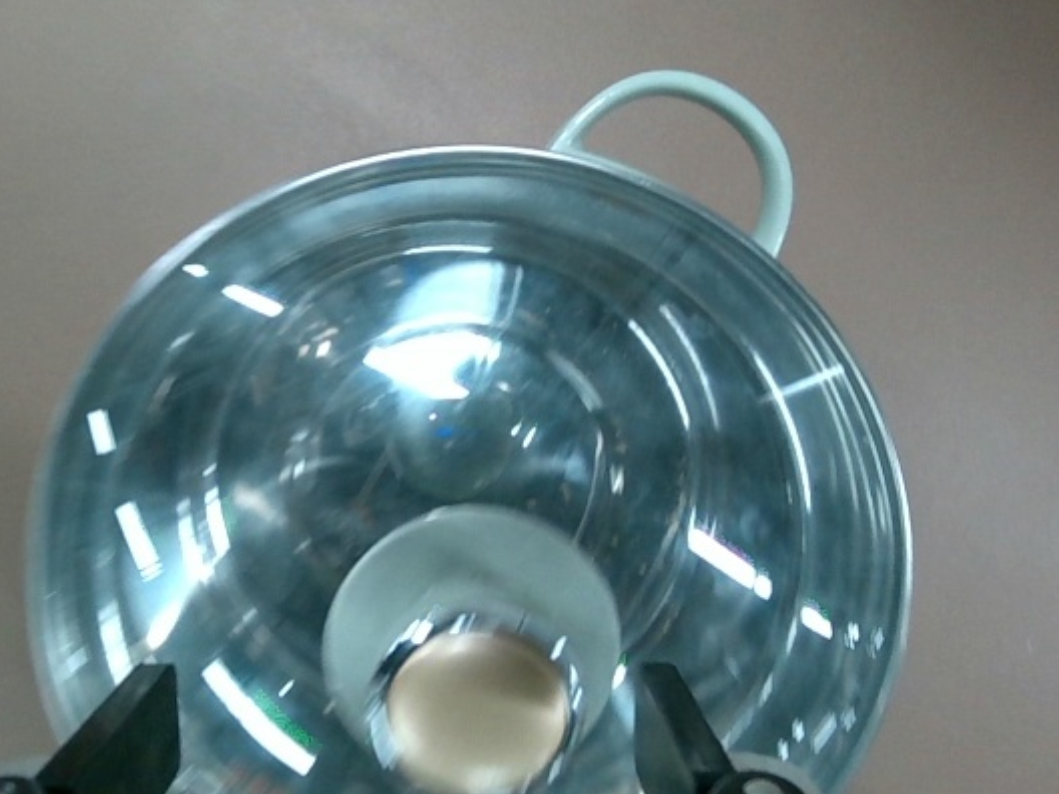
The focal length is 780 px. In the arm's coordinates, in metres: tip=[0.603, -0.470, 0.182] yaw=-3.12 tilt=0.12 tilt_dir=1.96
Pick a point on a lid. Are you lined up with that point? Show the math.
Lid: at (524, 345)
Where the gripper would land: (408, 672)
Offset right in the picture ≈ 0.041 m
Offset up in the picture ≈ 0.051 m
Picture right, in the arm's axes = (cos(yaw), sin(yaw)) = (cos(-3.12), sin(-3.12)) = (-1.000, -0.022)
Picture up, in the arm's axes = (-sin(yaw), cos(yaw)) = (0.022, -1.000)
Move = offset right · picture right + offset up · picture up = 0.041 · (-1.000, -0.022) + 0.051 · (0.022, -1.000) = (-0.040, -0.052) m
Goal = tip + move = (0.603, -0.470) + (-0.040, -0.052) = (0.563, -0.522) m
Distance to move = √((-0.040)² + (-0.052)²) = 0.066 m
Lined up (within 0.02 m)? 0.066 ≥ 0.02, so no
